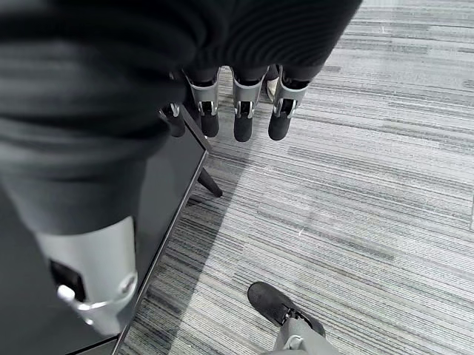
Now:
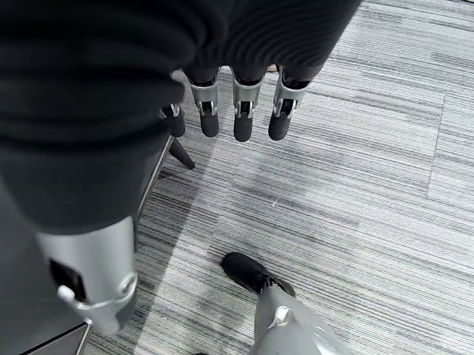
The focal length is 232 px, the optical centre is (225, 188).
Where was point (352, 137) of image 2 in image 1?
[381, 166]
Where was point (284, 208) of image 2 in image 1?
[310, 237]
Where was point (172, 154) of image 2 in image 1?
[200, 182]
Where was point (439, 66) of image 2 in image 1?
[472, 92]
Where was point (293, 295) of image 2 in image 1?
[322, 333]
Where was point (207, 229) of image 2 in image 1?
[233, 256]
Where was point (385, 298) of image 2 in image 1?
[428, 343]
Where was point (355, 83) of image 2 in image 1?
[382, 113]
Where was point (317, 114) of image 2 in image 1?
[342, 143]
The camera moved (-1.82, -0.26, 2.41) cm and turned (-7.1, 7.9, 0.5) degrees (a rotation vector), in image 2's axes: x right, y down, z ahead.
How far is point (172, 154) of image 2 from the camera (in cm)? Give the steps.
Match in image 1: (200, 182)
Lens distortion: small
Without the rotation = (200, 182) rotated by (7.1, -7.9, -0.5) degrees = (166, 153)
Disparity in x = 166 - 172 = -6 px, too small to triangulate
Depth ≈ 56.4 cm
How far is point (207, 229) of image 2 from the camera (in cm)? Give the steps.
Match in image 1: (233, 256)
Lens distortion: small
Without the rotation = (233, 256) rotated by (7.1, -7.9, -0.5) degrees = (202, 226)
Disparity in x = 202 - 207 = -5 px, too small to triangulate
Depth ≈ 61.1 cm
